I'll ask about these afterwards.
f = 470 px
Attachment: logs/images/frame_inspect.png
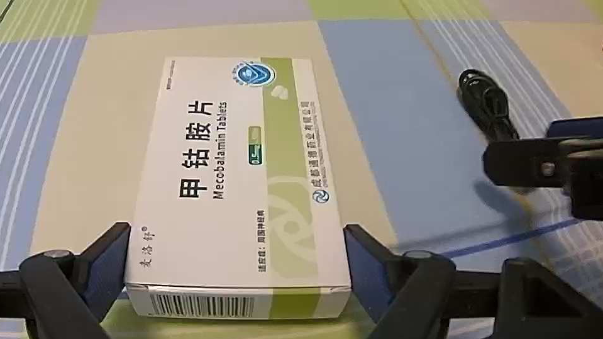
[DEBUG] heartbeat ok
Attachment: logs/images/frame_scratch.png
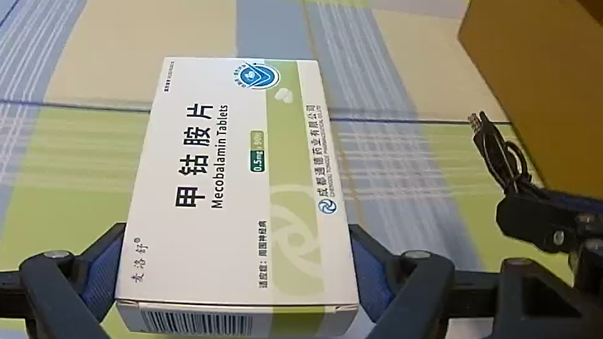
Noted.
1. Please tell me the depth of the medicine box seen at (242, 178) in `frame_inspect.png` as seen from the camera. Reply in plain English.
About 15.6cm from the camera.
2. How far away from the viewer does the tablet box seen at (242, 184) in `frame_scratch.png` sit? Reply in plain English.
Maybe 15.3cm.
